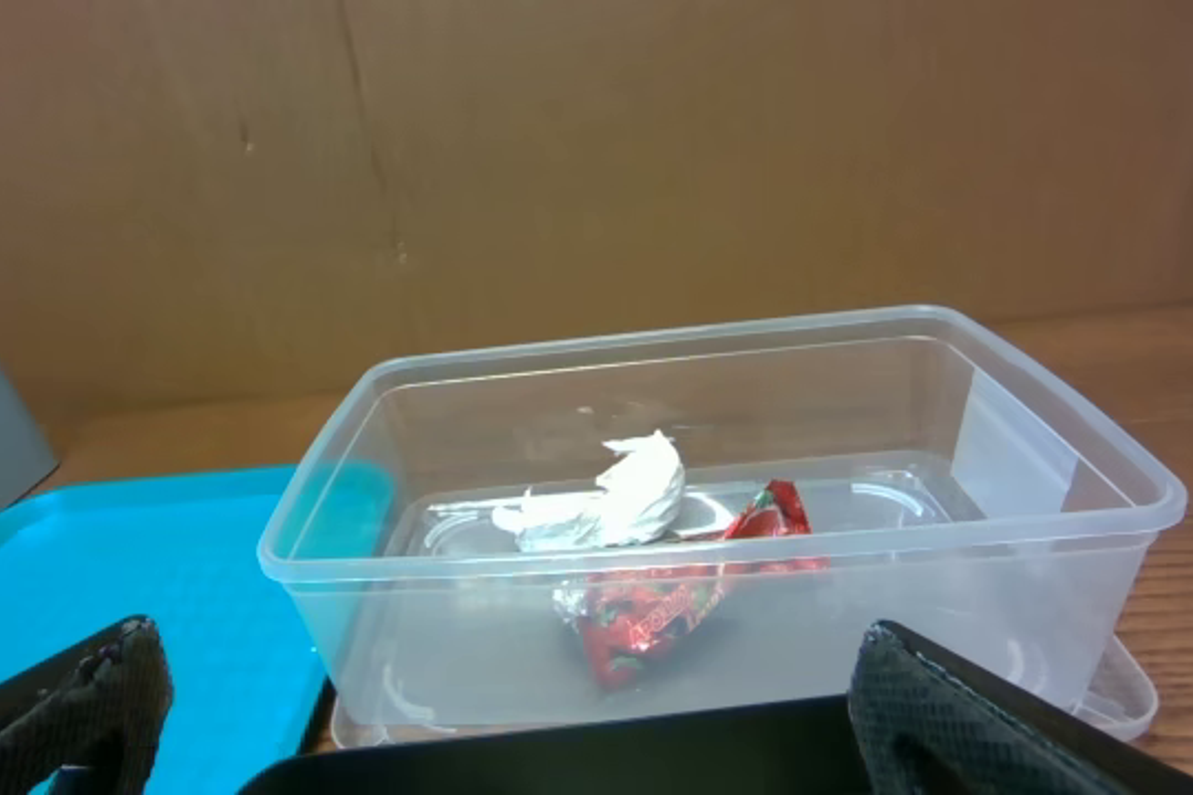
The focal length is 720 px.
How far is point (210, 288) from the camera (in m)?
0.633
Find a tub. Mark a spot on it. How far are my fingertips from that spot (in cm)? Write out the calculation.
Where the fingertips would meet: pixel (505, 657), depth ≈ 9.5 cm
Tub: pixel (467, 577), depth ≈ 24.6 cm
Forward = object depth - fingertip depth = 24.6 - 9.5 = 15.1 cm
Right of the fingertips ≈ -1.3 cm
Down from the fingertips ≈ 2.8 cm
Total distance = √(forward² + right² + down²) = √(15.1² + (-1.3)² + 2.8²) = 15.4 cm
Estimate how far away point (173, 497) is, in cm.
51.8
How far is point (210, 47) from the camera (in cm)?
54.0
